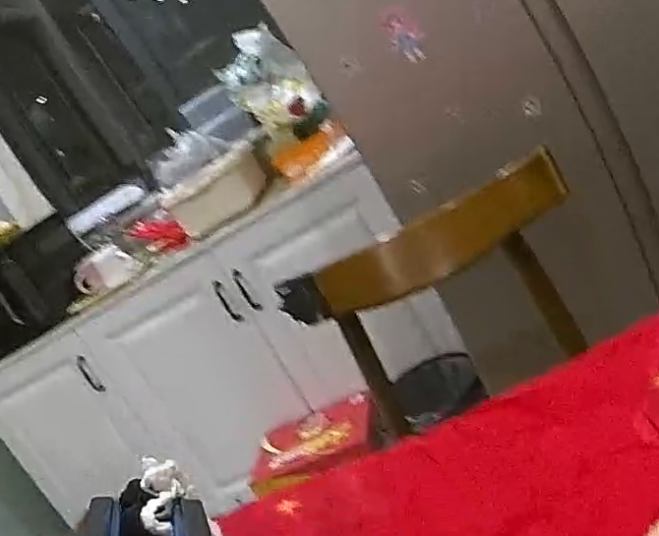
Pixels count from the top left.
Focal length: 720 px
The spot at pixel x=206, y=303 sits 1.82 meters from the camera.
The z-distance from the camera to the spot at pixel x=367, y=358 is 1.18 meters.
Measured from the camera, the spot at pixel x=435, y=157 is 1.31 meters away.
Between the spot at pixel x=206, y=303 and the spot at pixel x=493, y=11, the distance is 1.02 meters.
Of the spot at pixel x=569, y=243 and the spot at pixel x=293, y=394, the lower depth value goes to the spot at pixel x=569, y=243.
